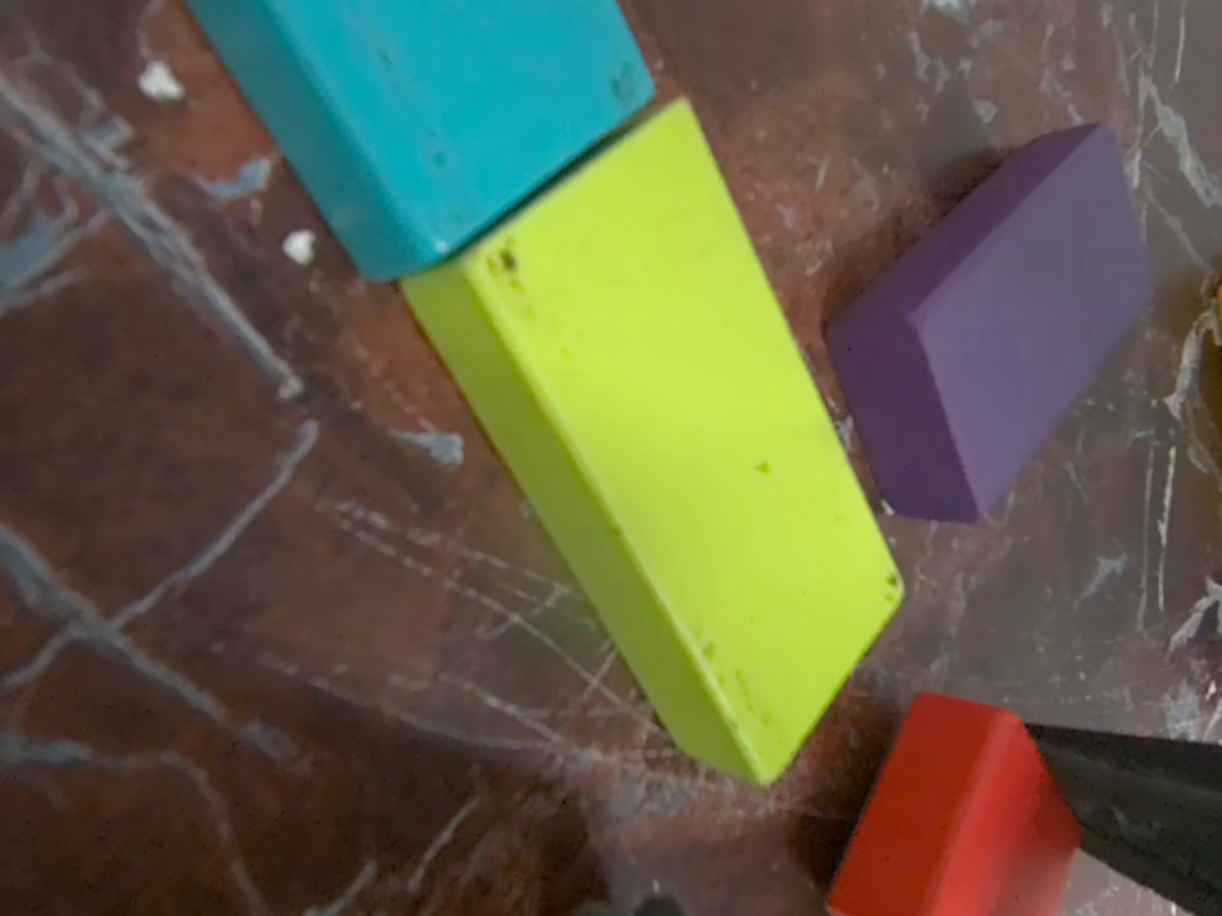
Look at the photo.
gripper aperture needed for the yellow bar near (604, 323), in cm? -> 3.2 centimeters
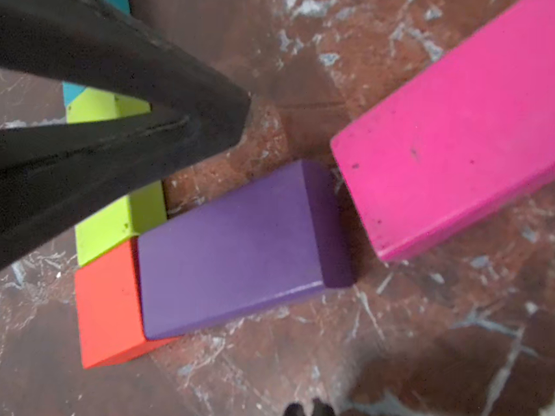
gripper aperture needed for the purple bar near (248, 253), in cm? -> 2.8 centimeters
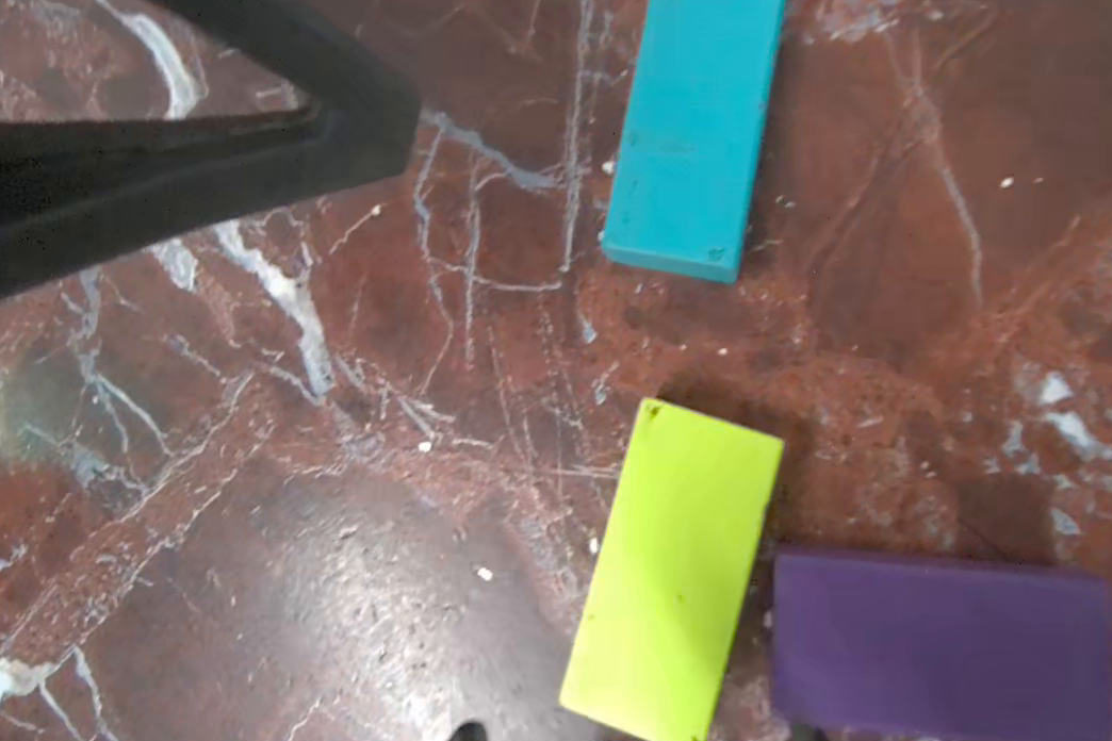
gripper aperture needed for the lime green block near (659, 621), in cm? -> 2.9 centimeters
